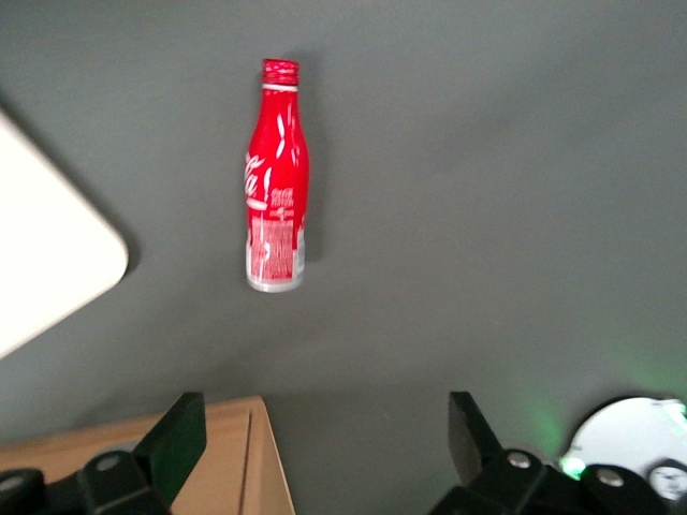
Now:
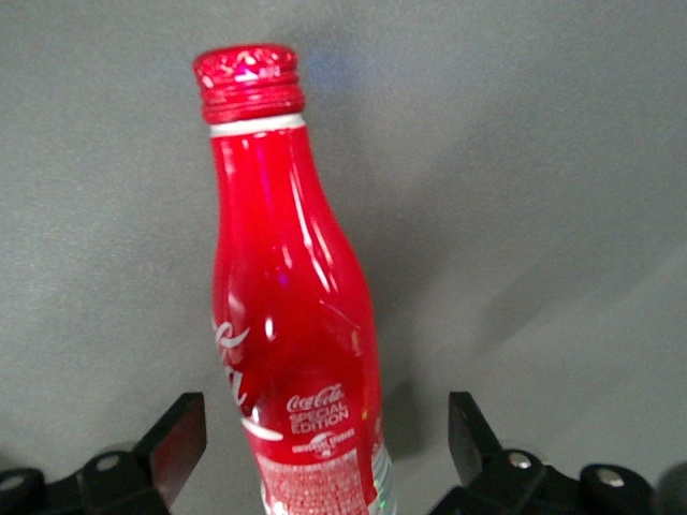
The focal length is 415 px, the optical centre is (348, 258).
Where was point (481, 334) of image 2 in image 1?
[355, 202]
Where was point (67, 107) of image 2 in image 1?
[200, 60]
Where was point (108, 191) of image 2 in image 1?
[207, 99]
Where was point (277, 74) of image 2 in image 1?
[292, 72]
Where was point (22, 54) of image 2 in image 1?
[188, 35]
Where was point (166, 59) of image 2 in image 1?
[245, 51]
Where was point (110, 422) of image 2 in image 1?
[176, 208]
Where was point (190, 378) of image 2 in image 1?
[220, 194]
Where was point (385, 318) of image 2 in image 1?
[314, 184]
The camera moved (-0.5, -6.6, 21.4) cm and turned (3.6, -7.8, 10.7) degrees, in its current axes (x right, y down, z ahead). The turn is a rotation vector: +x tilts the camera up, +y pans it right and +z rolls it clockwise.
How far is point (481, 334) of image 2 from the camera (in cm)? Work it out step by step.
Same point in image 1: (355, 202)
Lens distortion: small
Without the rotation = (355, 202) rotated by (-3.6, 7.8, -10.7) degrees = (403, 222)
Parallax in y = 222 - 334 = -112 px
Pixels from centre = 222 - 258 = -36 px
Depth = (focal length × move down - pixels from centre × move ahead) / parallax = (415 × (-6.6) - (-36) × 21.4) / (-112) = (-2739 - (-770.4)) / (-112) = -1968.6 / (-112) = 17.6 cm
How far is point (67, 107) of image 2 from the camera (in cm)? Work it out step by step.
Same point in image 1: (200, 60)
Lens distortion: small
Without the rotation = (200, 60) rotated by (-3.6, 7.8, -10.7) degrees = (235, 122)
Parallax in x = 235 - 67 = 168 px
Pixels from centre = 235 - 348 = -113 px
Depth = (focal length × move right - pixels from centre × move ahead) / parallax = (415 × (-0.5) - (-113) × 21.4) / 168 = (-207.5 - (-2418.2)) / 168 = 2210.7 / 168 = 13.2 cm
